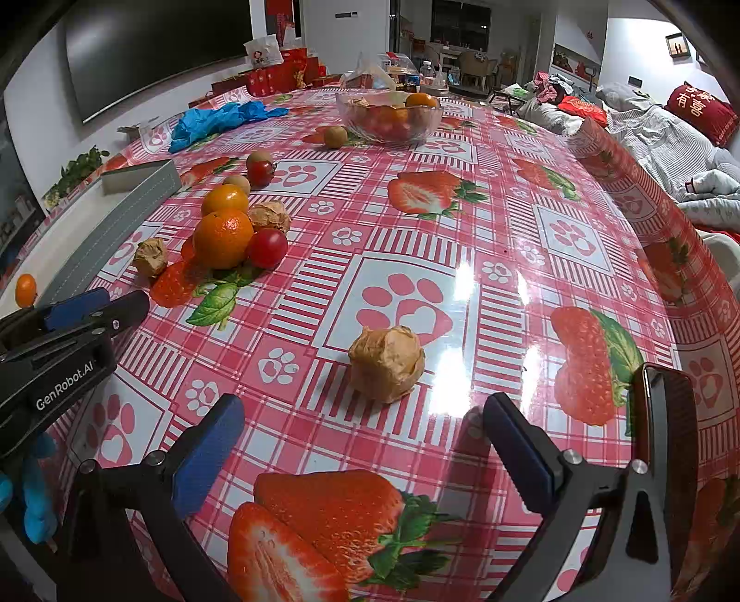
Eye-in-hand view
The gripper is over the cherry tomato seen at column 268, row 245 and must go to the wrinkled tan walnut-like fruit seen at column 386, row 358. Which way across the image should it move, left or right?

Right.

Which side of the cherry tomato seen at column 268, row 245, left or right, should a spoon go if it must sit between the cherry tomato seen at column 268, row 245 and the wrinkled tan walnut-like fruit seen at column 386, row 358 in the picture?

Right.

